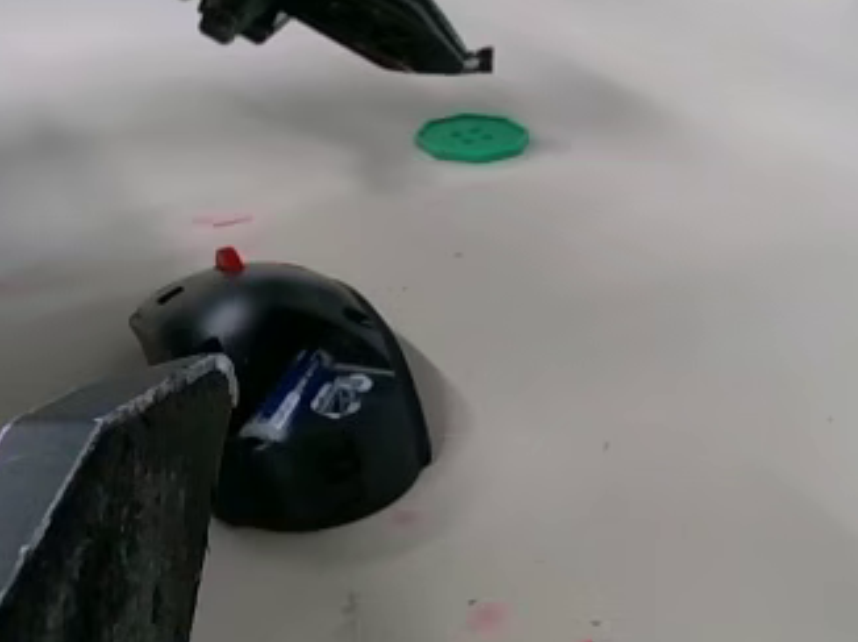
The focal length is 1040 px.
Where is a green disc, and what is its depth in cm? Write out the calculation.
Position in the image: (467, 138)
Edge pixels: (417, 138), (527, 138)
Span in the image = 527 − 417 = 110 px
Actual span ≈ 4.7 cm
Depth = focal length × actual span ÷ span in the image = 1040 × 4.7 ÷ 110 = 44.4 cm
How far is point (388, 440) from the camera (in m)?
0.24
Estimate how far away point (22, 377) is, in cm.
29.7
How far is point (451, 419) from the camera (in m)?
0.28
